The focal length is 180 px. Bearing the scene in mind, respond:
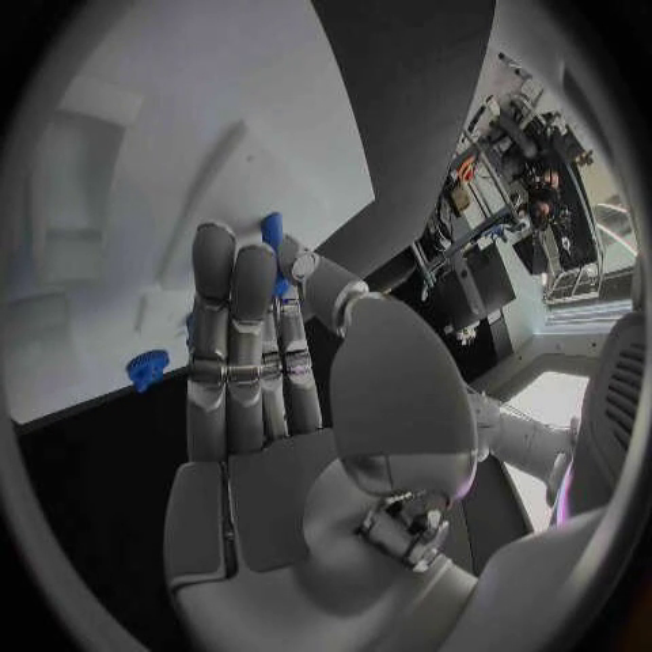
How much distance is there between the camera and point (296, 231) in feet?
0.526

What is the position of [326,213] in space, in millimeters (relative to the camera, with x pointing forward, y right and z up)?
(164, 6, 86)

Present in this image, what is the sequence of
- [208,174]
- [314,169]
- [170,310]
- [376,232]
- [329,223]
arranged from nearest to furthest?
[208,174] < [314,169] < [170,310] < [329,223] < [376,232]

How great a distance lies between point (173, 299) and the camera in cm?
12.8

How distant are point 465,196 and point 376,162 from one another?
1155 millimetres

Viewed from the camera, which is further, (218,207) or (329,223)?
(329,223)

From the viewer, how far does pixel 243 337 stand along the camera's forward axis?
0.081 metres

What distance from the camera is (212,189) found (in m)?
0.078

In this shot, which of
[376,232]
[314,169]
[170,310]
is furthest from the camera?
[376,232]

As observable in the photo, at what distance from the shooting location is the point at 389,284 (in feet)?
4.241

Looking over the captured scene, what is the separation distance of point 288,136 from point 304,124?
1.0 cm

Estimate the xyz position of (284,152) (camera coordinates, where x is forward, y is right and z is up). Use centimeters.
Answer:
(8.5, -2.0, 7.9)

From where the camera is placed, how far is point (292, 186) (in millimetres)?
112

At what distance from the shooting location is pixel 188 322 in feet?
0.530

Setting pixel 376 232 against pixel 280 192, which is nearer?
pixel 280 192

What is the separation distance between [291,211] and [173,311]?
0.438 feet

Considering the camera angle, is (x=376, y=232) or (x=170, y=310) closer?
(x=170, y=310)

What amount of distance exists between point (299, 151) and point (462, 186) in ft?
4.003

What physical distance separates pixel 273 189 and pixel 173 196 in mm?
62

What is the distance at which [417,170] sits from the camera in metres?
0.171

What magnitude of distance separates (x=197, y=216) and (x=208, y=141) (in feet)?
0.124

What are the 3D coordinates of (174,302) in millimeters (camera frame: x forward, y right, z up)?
(132, -131, 16)

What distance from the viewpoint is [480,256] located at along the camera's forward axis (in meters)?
0.828
